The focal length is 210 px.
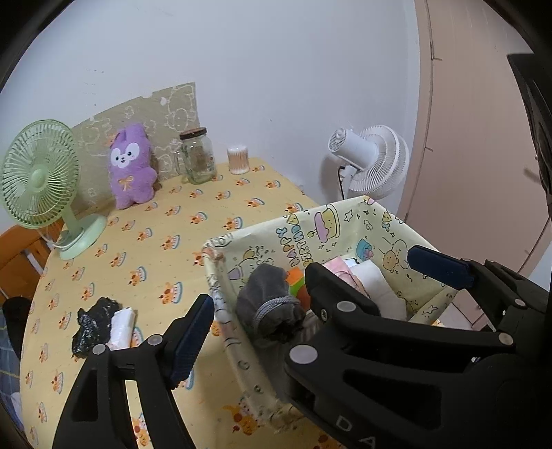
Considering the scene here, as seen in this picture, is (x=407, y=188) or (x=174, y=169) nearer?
(x=174, y=169)

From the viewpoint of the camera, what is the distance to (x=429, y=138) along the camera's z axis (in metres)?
0.786

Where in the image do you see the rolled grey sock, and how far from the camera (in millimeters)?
(273, 311), 141 millimeters

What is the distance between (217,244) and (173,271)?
0.154 meters

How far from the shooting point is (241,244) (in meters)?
0.194

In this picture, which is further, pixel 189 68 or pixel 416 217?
pixel 416 217

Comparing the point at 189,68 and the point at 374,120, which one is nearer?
the point at 189,68

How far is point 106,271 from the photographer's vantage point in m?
0.289

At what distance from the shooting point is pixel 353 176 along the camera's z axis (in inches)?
27.36

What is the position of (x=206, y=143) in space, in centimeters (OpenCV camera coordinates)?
(-18.0, -24.5, 47.1)

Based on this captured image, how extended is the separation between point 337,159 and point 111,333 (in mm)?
903

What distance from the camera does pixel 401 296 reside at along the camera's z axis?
20.6 cm

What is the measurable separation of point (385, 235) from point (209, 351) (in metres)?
0.231

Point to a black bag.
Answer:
[91,325]

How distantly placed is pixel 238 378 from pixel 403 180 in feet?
4.247

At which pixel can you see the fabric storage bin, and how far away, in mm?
[348,220], 238 mm

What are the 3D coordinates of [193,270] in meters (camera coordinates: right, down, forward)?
(-0.123, 0.043, 0.290)

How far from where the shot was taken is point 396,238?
201 millimetres

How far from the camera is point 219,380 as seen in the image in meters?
0.174

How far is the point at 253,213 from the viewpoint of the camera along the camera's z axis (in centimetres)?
39.2
